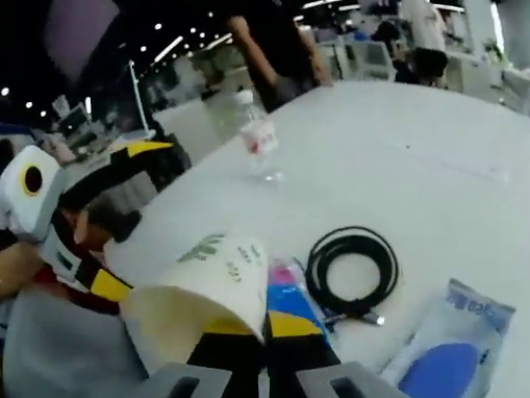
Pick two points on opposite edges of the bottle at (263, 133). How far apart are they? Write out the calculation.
Physical size ≈ 5.7 cm
Opposite edges: (243, 139), (274, 131)
Size in pixels = √((274 - 243)² + (139 - 131)²) = 32 px
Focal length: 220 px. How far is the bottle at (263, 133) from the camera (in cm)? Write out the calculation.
Depth = focal length · physical size / size in pixels = 220 · 5.7 / 32 = 39.2 cm
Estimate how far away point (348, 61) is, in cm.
268.1
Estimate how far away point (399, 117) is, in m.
0.465
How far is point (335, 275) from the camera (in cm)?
24.1
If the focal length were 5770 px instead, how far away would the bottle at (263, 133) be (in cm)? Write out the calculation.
Depth = focal length · physical size / size in pixels = 5770 · 5.7 / 32 = 1027.8 cm
